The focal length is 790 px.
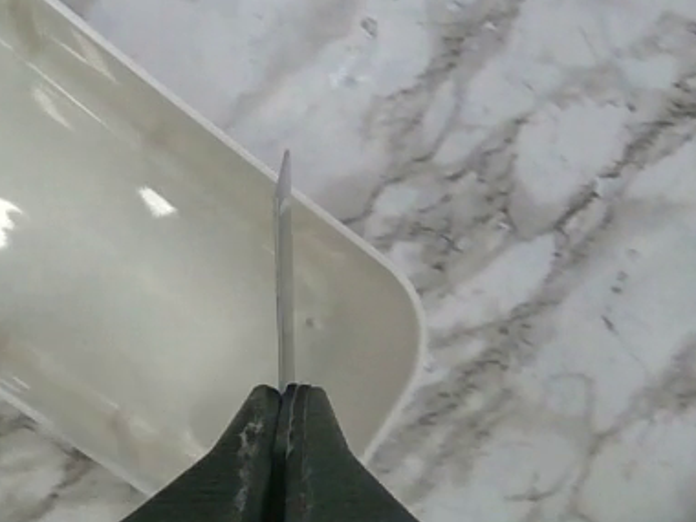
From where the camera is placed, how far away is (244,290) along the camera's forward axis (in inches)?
12.59

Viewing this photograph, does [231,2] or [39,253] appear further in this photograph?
[231,2]

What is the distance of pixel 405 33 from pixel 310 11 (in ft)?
0.141

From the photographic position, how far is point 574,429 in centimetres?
37.6

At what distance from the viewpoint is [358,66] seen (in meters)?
0.338

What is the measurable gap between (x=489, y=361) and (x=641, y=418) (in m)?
0.091

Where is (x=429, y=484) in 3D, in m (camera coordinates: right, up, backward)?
(0.036, -0.100, -0.351)

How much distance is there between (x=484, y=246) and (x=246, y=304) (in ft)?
0.368

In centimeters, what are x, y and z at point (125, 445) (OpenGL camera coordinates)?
(-8.6, -7.2, -30.2)

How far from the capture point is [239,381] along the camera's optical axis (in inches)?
12.56

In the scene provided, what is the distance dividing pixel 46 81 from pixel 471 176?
0.180 metres

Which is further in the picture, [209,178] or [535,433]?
[535,433]

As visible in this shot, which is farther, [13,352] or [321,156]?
[321,156]

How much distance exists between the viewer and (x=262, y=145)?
0.324m

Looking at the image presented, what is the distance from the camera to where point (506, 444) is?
1.193 ft

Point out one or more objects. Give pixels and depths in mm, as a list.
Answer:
- white tray (92, 310): 299 mm

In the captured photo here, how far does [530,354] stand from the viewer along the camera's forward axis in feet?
1.207

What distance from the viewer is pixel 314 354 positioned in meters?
0.330
